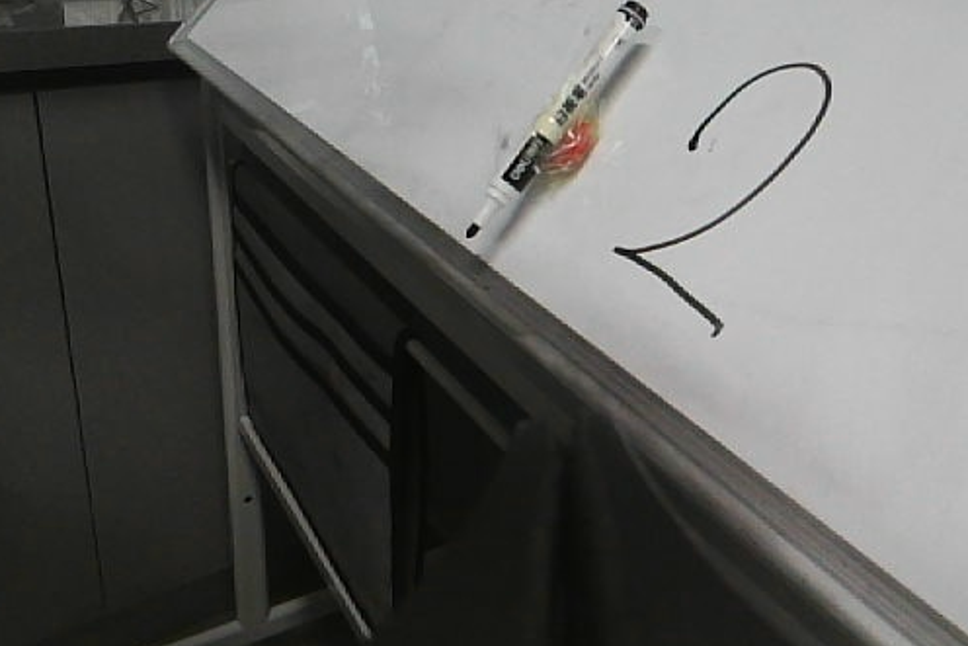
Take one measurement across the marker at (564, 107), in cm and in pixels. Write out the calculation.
True span ≈ 13.6 cm
Edges: (470, 237), (639, 5)
Span in pixels = √((639 − 470)² + (237 − 5)²) = 287 px
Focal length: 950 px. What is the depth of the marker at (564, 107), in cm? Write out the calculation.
Depth = focal length × true span ÷ span in pixels = 950 × 13.6 ÷ 287 = 45.0 cm
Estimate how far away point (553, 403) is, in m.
0.394
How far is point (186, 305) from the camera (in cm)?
108.7
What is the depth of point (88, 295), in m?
1.028
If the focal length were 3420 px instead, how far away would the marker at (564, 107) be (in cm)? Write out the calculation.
Depth = focal length × true span ÷ span in pixels = 3420 × 13.6 ÷ 287 = 162.1 cm
